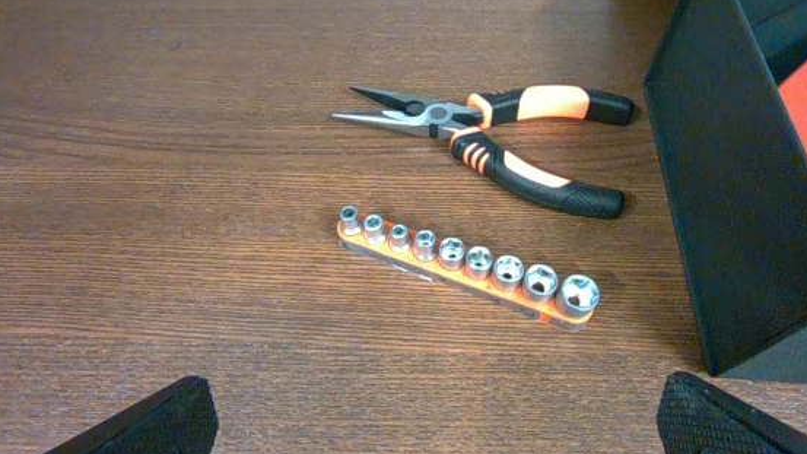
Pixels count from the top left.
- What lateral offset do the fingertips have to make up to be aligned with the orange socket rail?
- Left 5 millimetres.
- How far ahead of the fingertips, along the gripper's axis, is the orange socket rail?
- Approximately 115 millimetres.
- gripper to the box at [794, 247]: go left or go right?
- Right.
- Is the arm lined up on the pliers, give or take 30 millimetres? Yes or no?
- Yes.
